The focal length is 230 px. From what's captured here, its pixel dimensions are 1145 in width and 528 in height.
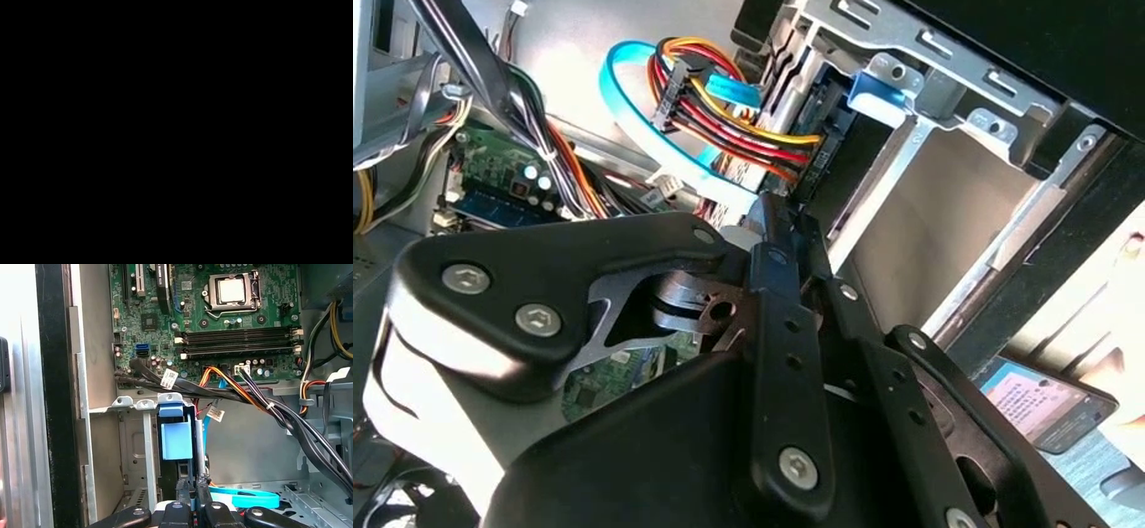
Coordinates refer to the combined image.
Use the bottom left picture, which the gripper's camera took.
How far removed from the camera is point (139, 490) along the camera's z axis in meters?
0.304

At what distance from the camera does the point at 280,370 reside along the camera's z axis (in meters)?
0.304

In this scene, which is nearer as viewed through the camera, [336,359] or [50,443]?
[50,443]

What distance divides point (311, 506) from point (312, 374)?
0.165 m

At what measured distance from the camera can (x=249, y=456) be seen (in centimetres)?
32.3

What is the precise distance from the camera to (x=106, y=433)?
0.872ft

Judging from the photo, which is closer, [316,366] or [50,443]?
[50,443]

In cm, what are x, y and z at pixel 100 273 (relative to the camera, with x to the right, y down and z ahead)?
(-9.2, -15.1, 28.5)

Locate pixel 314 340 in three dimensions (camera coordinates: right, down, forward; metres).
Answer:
(0.179, -0.071, 0.297)

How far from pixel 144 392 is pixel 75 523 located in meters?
0.192

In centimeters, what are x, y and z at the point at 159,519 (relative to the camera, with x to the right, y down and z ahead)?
(-0.8, 5.7, 10.5)

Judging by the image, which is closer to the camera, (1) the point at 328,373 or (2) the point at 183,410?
(2) the point at 183,410

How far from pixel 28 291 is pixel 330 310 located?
406 millimetres

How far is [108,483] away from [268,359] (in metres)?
0.242

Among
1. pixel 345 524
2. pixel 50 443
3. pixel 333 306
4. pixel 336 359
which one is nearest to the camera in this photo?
pixel 50 443

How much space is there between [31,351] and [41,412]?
8.8 cm

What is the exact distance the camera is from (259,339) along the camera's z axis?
29.7 cm

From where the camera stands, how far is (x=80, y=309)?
15.9 cm

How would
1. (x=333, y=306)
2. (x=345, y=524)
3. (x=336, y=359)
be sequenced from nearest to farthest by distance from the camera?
(x=345, y=524) < (x=333, y=306) < (x=336, y=359)

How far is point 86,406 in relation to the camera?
15.7cm

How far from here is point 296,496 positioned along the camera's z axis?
0.276m

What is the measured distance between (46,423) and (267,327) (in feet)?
0.891

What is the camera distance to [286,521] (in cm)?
9.7
